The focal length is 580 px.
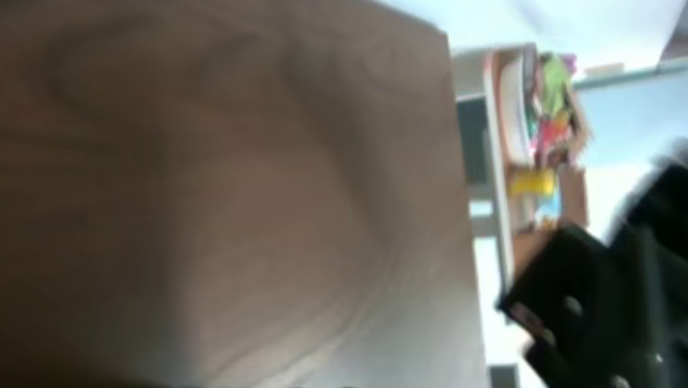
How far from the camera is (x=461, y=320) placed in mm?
898

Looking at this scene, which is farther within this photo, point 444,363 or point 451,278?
point 451,278

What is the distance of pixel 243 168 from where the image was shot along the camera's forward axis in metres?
0.433

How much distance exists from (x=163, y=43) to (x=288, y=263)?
7.88 inches

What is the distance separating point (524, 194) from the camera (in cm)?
135.3

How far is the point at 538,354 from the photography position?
11.17 inches

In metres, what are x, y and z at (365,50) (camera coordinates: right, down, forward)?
(0.023, -0.161, 0.664)

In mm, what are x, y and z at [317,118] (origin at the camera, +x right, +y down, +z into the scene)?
(-26, -69, 542)

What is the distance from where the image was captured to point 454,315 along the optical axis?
87.2 centimetres

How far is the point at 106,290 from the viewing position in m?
0.308

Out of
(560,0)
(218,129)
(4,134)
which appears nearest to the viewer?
(4,134)

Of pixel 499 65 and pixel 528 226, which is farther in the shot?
pixel 528 226

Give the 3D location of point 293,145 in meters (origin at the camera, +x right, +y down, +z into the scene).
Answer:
(-0.044, -0.041, 0.501)

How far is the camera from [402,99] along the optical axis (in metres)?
0.760

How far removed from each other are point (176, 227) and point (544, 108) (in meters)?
1.161

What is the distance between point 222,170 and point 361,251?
9.15 inches

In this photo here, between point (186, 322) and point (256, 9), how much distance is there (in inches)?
10.06

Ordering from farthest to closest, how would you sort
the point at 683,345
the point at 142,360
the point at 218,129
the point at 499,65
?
the point at 499,65 > the point at 218,129 > the point at 142,360 > the point at 683,345

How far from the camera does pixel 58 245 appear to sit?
0.285 m

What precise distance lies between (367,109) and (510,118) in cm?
72.1

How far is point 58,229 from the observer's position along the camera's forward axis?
0.286 meters

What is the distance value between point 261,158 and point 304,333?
0.499ft

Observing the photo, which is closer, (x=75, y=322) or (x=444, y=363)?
(x=75, y=322)
